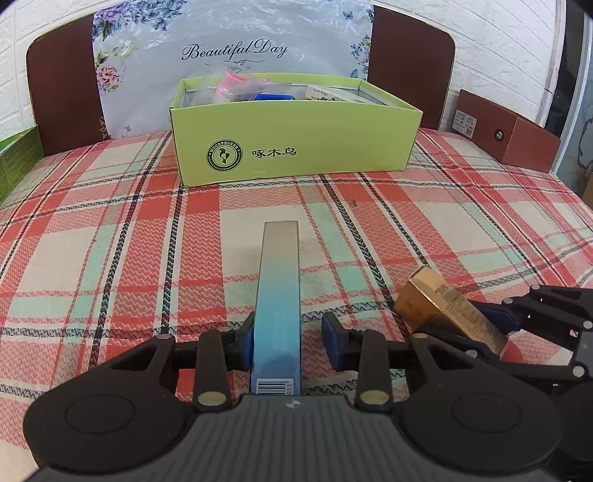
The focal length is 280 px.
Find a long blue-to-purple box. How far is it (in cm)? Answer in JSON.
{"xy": [280, 297], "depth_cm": 12.8}
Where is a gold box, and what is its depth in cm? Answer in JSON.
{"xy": [445, 312], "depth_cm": 13.9}
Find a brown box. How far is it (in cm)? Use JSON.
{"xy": [508, 134], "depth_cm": 37.6}
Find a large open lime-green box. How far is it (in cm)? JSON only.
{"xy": [297, 148], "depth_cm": 26.5}
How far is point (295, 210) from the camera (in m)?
0.246
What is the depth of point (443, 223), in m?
0.256
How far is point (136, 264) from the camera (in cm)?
18.8
